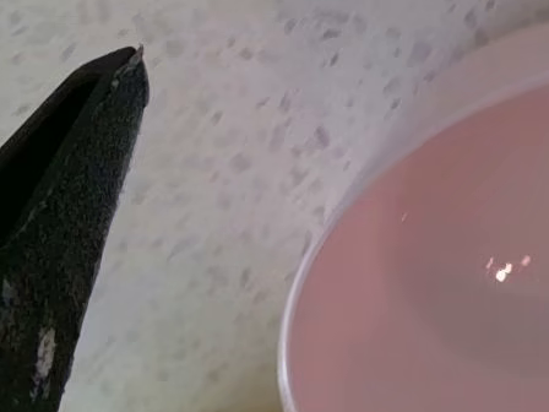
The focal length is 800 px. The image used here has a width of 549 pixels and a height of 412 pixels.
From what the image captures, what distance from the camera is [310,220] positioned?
0.186m

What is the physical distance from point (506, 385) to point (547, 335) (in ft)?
0.050

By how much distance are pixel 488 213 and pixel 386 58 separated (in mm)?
43

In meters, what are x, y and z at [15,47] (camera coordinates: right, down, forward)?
(-0.054, -0.033, 0.171)

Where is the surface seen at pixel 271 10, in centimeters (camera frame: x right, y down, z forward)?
(0.0, -4.0, 15.9)

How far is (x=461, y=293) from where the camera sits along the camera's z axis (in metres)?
0.184

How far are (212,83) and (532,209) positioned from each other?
0.076 meters

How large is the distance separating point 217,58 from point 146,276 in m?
0.061

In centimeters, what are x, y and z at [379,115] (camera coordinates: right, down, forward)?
(2.3, -1.9, 16.9)

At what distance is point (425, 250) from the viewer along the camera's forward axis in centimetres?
18.0

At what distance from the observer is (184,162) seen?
18.1cm

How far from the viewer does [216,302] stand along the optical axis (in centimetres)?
20.1

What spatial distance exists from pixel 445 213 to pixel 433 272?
1.5 centimetres

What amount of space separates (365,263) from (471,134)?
3.7 centimetres

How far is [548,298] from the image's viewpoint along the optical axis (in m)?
0.185

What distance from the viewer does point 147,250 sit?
19.5 centimetres

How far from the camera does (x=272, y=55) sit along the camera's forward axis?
0.165m

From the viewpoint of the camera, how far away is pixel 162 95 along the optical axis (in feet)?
0.567

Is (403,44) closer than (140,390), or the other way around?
(403,44)
